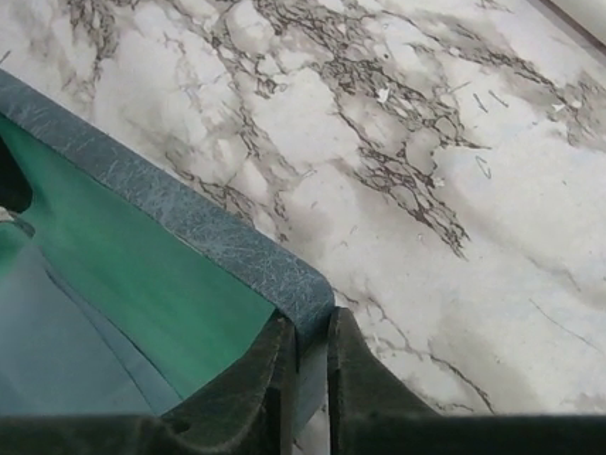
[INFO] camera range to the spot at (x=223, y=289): 15.0 cm.
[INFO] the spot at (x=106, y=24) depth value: 30.9 cm.
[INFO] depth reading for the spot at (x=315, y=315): 13.5 cm.
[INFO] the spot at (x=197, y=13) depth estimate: 30.9 cm.
